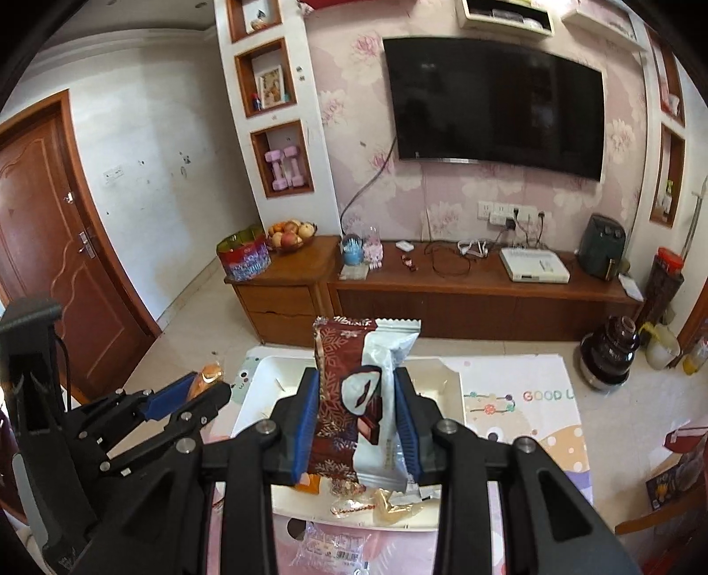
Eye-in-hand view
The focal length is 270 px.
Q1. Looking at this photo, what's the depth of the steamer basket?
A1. I can't spot any steamer basket.

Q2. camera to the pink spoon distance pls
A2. I don't see any pink spoon in this image.

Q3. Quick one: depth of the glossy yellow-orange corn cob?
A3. This photo doesn't show any glossy yellow-orange corn cob.

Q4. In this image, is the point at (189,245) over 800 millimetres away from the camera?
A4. Yes.

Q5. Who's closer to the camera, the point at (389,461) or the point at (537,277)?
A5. It's the point at (389,461).

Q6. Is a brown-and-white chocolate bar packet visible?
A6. Yes.

